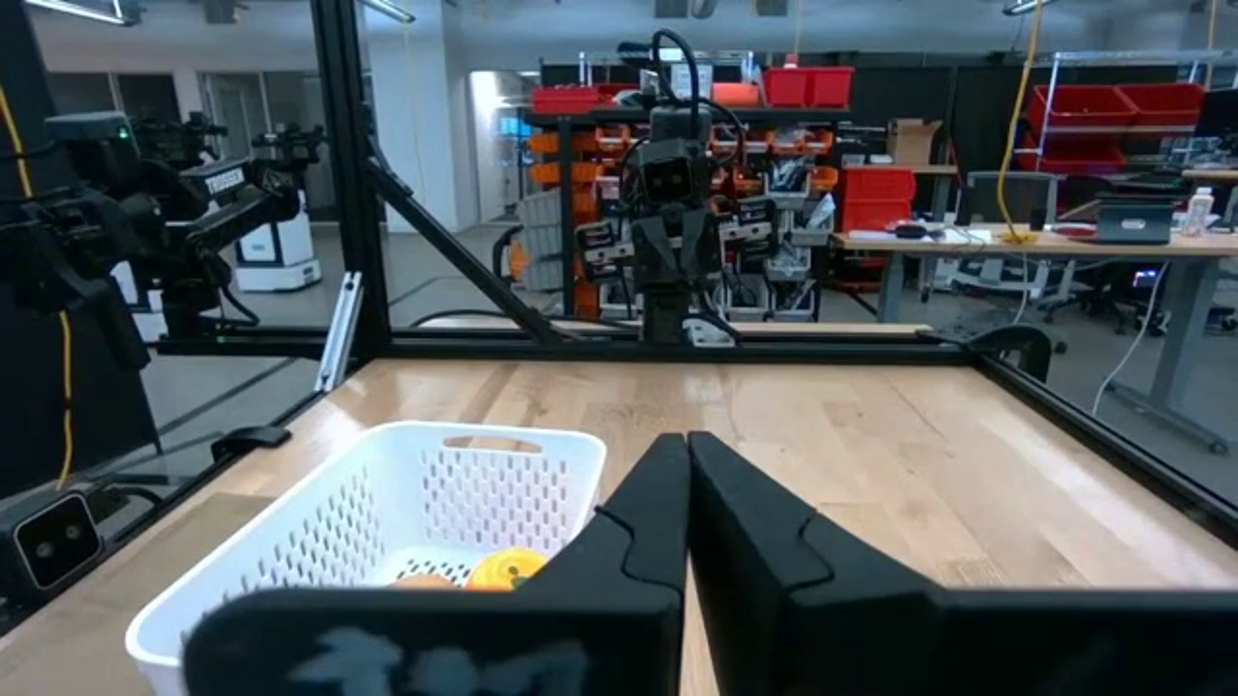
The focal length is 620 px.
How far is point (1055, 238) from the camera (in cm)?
215.3
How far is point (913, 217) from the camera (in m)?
2.55
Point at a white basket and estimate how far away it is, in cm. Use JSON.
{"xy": [414, 503], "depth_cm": 38.2}
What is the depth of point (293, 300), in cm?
351.8
